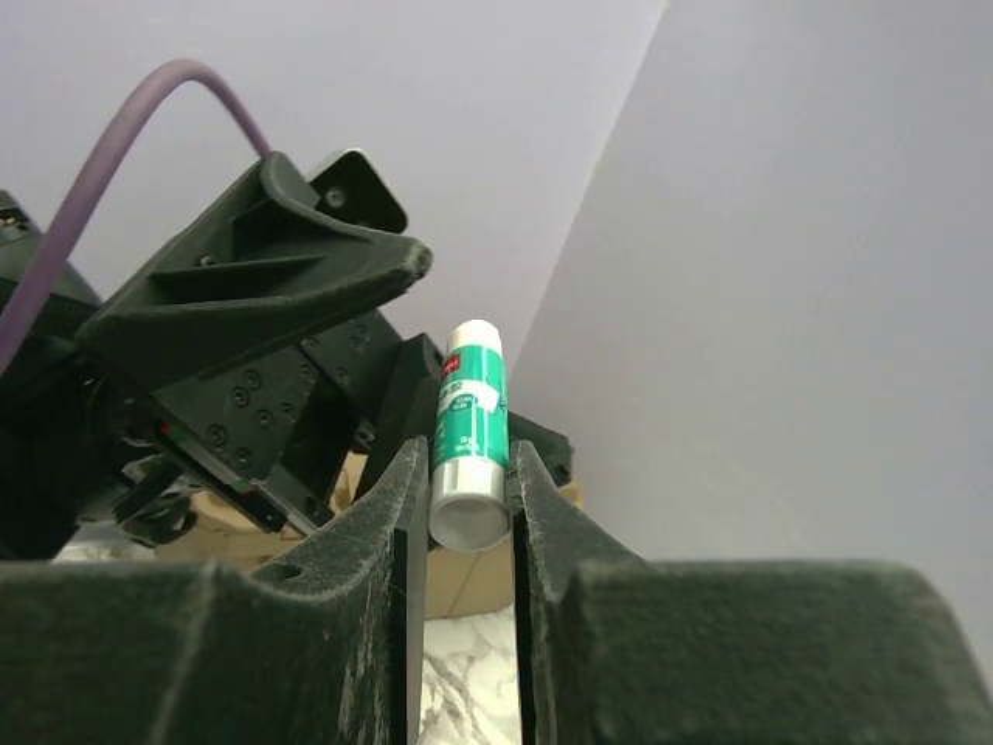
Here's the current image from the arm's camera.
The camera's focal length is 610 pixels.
**Question:** Check the distance from my fingertips to the glue stick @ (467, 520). [inches]
**Answer:** 0.7 in

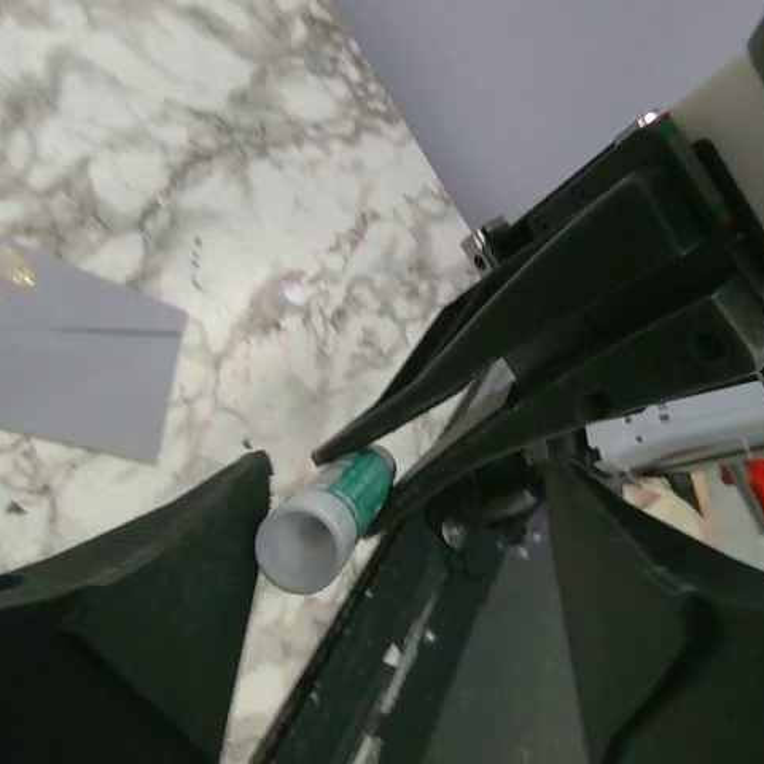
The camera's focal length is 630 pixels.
**Question:** Check the distance from my fingertips to the envelope. [inches]
**Answer:** 12.2 in

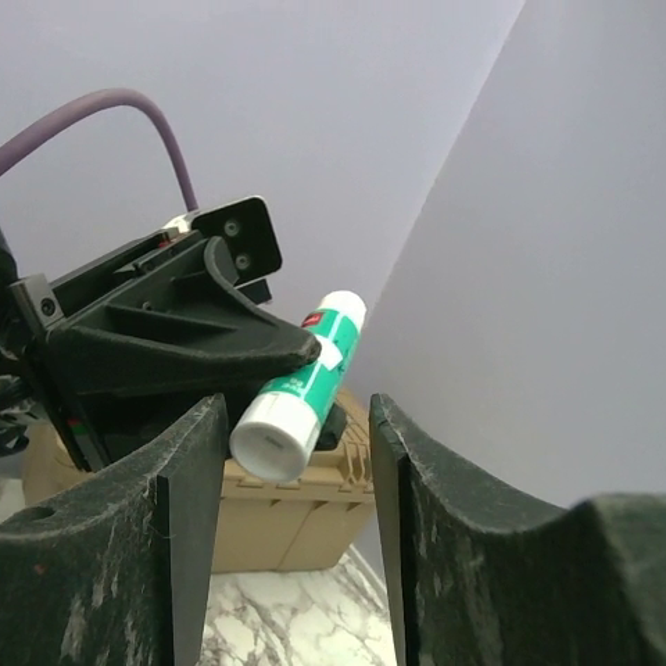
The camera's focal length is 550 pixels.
**Question:** Check the distance from my fingertips to the glue stick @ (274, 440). [inches]
**Answer:** 0.9 in

